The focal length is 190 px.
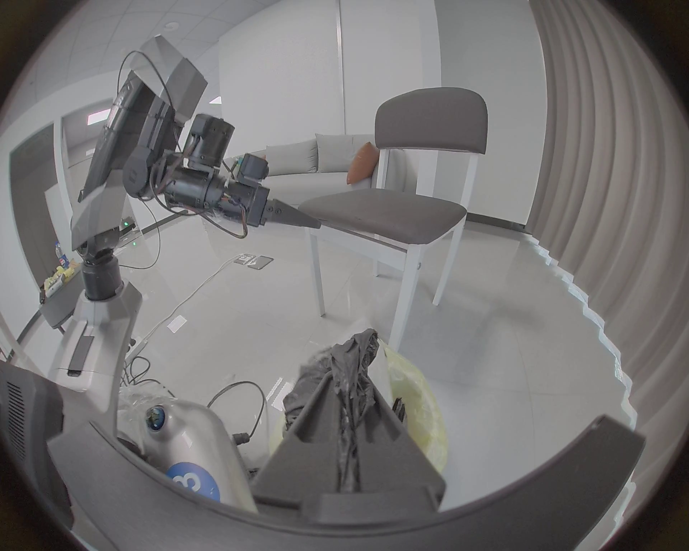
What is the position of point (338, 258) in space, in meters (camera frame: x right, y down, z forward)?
(-0.034, -0.109, 1.110)

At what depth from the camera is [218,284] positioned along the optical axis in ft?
2.972

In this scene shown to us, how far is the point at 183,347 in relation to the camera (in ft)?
1.852

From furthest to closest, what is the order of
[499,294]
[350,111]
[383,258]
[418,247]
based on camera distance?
[350,111] > [499,294] > [383,258] > [418,247]

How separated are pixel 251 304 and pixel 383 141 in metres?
0.863

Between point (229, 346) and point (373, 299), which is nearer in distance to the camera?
point (229, 346)

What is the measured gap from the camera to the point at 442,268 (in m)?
0.986

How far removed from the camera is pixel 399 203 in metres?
0.432

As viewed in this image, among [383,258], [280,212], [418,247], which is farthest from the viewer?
[383,258]

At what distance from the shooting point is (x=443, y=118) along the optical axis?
0.403 m

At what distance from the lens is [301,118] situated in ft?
5.737

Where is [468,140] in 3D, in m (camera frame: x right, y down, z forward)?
(0.353, -0.383, 0.388)

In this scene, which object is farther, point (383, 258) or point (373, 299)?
point (373, 299)

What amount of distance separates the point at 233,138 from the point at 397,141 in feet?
9.550

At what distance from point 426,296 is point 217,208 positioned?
0.821m

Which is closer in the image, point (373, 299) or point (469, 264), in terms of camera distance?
point (373, 299)

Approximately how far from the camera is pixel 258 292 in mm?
855

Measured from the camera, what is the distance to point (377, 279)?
0.929 metres

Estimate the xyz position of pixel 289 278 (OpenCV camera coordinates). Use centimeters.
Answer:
(-28.7, 1.2, 94.9)

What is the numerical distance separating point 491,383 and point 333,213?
2.257 ft

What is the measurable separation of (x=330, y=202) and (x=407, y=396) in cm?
45.4

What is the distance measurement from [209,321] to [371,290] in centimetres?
74.2

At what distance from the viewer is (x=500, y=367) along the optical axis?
0.474 metres
